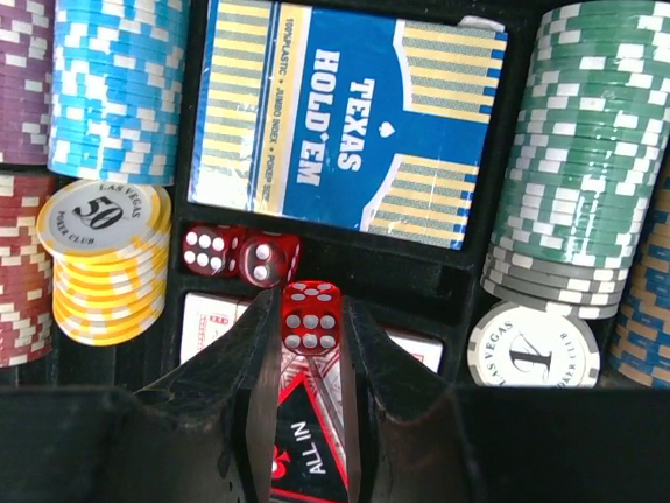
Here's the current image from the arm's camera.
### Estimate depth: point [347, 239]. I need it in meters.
about 0.169 m

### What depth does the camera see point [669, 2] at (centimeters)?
about 12.9 cm

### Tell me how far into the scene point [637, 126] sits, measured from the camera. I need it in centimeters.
about 12.9 cm

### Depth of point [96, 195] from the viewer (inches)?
about 6.7 in

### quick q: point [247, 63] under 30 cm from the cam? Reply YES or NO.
YES

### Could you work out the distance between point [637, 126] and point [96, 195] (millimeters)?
about 165 mm

